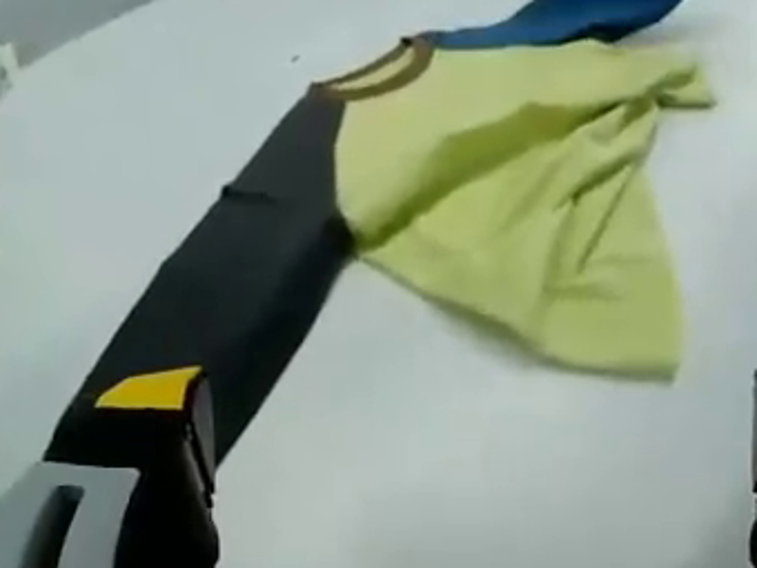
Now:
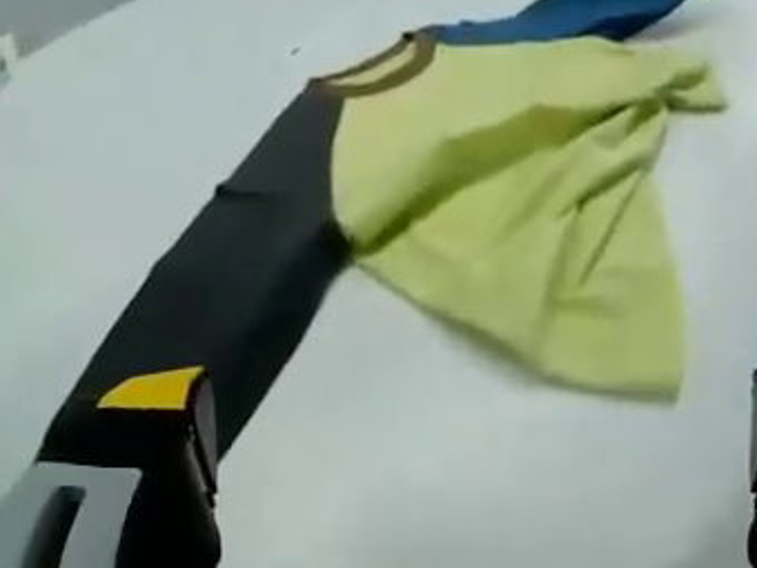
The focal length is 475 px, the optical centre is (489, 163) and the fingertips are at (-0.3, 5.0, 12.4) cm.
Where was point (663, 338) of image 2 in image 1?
[659, 321]
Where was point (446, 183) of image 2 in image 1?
[445, 180]
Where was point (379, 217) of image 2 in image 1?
[382, 212]
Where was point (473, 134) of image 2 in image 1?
[470, 133]
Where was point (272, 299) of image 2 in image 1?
[276, 299]
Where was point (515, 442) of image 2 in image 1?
[518, 432]
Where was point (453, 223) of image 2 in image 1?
[453, 217]
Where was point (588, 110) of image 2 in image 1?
[581, 108]
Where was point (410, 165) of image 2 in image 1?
[411, 164]
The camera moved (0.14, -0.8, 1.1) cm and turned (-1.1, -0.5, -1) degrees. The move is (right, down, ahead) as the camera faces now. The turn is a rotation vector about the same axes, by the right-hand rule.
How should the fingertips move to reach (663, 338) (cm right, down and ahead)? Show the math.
Same point in image 1: (659, 321)
Lens distortion: too large to triangulate
Depth by eye ≈ 21.9 cm
Right of the camera ≈ 8.9 cm
Down from the camera ≈ 8.9 cm
Offset = (right, down, depth) - fingertips = (8.9, 8.9, 21.9) - (-0.3, 5.0, 12.4) = (9.2, 3.9, 9.5) cm
Between the fingers? no
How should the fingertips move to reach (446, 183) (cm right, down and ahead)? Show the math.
Same point in image 1: (445, 180)
Lens distortion: small
Corrected for the turn = (445, 180) rotated by (1.1, 0.5, 1) degrees = (449, 170)
Parallax in y = 170 - 183 = -13 px
Pixels from centre = 170 - 163 = 7 px
Depth = (focal length × move down - pixels from centre × move ahead) / parallax = (475 × (-0.8) - 7 × 1.1) / (-13) = (-380 - 7.7) / (-13) = -387.7 / (-13) = 29.8 cm
Right of the camera = (x - centre x) × depth / focal length = (446 - 489) × 29.8 / 475 = -2.7 cm
Down from the camera = (y - centre y) × depth / focal length = (183 - 163) × 29.8 / 475 = 1.3 cm
Offset = (right, down, depth) - fingertips = (-2.7, 1.3, 29.8) - (-0.3, 5.0, 12.4) = (-2.4, -3.7, 17.4) cm
Between the fingers? no
